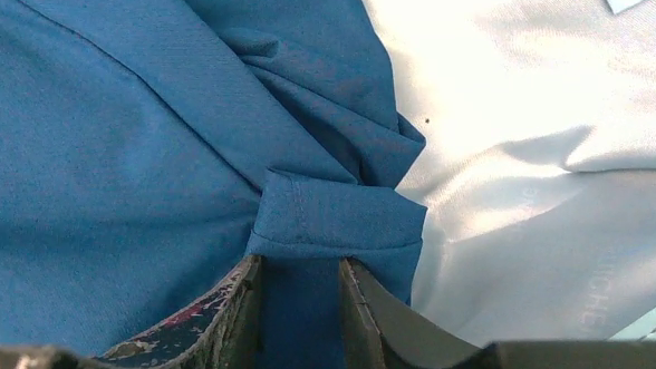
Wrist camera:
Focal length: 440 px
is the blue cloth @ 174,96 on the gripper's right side Nope
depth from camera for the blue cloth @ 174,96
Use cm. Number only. 14.1
